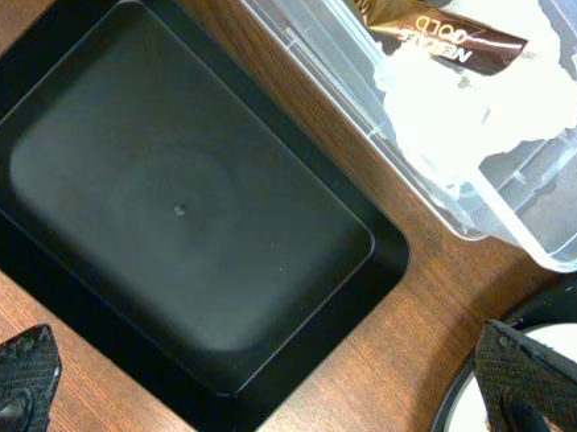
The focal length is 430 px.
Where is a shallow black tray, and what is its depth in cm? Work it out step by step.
Location: (115, 167)
Opposite edges: (1, 56), (313, 368)
Size in pixels = √((313 - 1)² + (368 - 56)²) = 441 px
True size ≈ 27.6 cm
Distance from the camera = focal length × true size / size in pixels = 430 × 27.6 / 441 = 26.9 cm
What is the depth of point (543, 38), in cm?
30.4
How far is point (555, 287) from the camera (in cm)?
33.6
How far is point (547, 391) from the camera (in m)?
0.072
